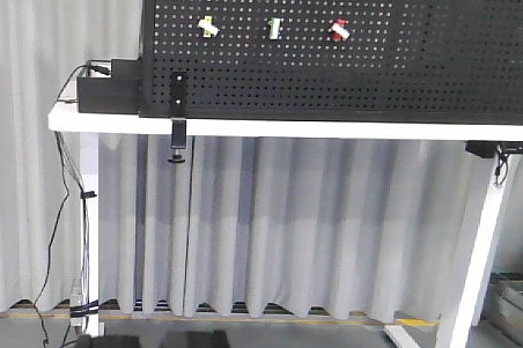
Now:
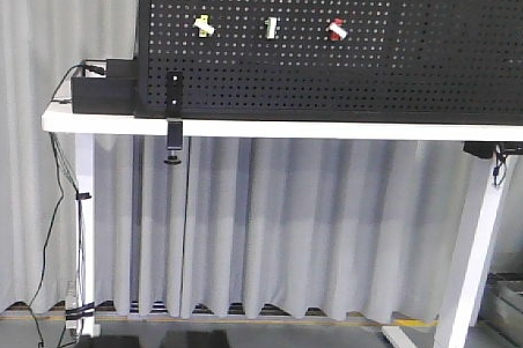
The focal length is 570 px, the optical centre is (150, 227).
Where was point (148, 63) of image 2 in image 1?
[153, 63]
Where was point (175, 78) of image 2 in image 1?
[179, 77]
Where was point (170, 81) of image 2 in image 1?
[174, 81]
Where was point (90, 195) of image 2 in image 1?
[95, 194]
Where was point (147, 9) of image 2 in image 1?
[152, 10]
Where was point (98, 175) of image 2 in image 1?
[103, 174]
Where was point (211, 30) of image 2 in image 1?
[214, 31]
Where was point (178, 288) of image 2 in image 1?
[182, 287]
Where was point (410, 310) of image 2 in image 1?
[412, 309]
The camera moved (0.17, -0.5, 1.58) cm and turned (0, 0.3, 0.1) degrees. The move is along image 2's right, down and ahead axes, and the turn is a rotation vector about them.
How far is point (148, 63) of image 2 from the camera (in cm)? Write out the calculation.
Match in image 1: (153, 63)
Lens distortion: small
Corrected for the turn = (153, 63) rotated by (0, -0.3, -0.1) degrees = (150, 63)
Shift in x = 150 - 148 = 2 px, too small to triangulate
Estimated depth ≈ 109.4 cm
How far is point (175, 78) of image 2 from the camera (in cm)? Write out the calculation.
Match in image 1: (179, 77)
Lens distortion: small
Corrected for the turn = (179, 77) rotated by (0, -0.3, -0.1) degrees = (176, 77)
Shift in x = 176 - 175 = 1 px, too small to triangulate
Estimated depth ≈ 110.1 cm
